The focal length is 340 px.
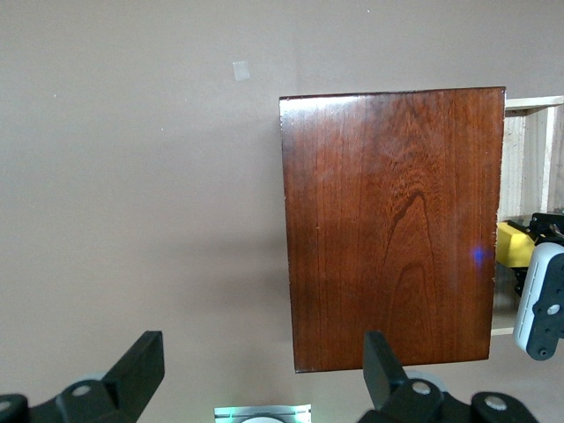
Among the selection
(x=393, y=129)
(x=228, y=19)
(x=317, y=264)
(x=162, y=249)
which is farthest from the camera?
(x=162, y=249)

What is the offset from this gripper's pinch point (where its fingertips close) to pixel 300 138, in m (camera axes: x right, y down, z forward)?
(0.028, -0.149, 0.225)

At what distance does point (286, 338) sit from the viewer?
26.03 inches

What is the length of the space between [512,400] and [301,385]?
0.655 meters

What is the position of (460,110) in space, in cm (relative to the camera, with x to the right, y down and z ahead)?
(19.9, -11.9, 38.5)

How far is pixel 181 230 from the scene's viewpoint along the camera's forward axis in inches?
24.26

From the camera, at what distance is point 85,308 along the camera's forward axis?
642mm

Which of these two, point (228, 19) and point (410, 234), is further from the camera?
point (228, 19)

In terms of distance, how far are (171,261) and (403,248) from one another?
41.4cm

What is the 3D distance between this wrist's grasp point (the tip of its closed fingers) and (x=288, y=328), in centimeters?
51.7

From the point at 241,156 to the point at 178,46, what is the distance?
20.6cm

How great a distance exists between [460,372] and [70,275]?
78.5cm

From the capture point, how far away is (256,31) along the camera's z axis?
0.556 metres

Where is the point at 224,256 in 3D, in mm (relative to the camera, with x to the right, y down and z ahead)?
(-111, 76, 627)

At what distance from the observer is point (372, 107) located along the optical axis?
384 millimetres

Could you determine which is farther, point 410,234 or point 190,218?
point 190,218

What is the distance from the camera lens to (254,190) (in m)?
0.606

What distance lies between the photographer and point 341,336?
0.434 metres

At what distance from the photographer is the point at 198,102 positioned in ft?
1.887

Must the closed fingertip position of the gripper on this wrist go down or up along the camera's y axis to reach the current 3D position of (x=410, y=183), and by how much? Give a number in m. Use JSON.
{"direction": "up", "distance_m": 0.099}

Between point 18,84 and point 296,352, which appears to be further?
point 18,84

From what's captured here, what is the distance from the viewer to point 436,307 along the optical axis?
16.87 inches

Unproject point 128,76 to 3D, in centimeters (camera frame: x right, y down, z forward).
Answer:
(-26.1, -23.2, 56.5)

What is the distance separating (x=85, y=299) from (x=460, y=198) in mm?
654

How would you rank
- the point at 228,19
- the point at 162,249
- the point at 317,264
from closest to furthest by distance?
the point at 317,264 < the point at 228,19 < the point at 162,249

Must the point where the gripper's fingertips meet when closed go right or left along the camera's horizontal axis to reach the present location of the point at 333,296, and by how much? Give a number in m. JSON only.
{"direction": "right", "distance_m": 0.071}

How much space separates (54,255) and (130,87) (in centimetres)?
33.5
